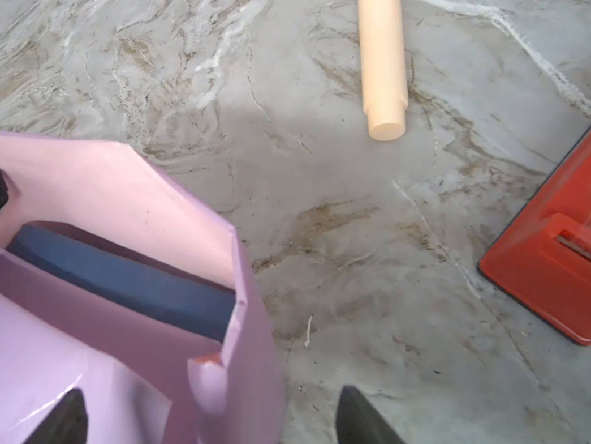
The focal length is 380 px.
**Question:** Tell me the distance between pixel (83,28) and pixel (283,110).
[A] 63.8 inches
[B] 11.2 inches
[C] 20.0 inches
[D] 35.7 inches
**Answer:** [B]

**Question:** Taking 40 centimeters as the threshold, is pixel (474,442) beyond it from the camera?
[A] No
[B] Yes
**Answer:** [A]

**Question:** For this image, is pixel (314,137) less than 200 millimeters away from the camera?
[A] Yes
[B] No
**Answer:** [B]

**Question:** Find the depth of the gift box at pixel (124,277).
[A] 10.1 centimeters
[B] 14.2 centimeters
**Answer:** [B]

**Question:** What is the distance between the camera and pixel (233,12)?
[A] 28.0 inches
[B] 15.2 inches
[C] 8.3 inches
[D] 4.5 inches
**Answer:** [B]

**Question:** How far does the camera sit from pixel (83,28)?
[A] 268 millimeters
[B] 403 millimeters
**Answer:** [B]

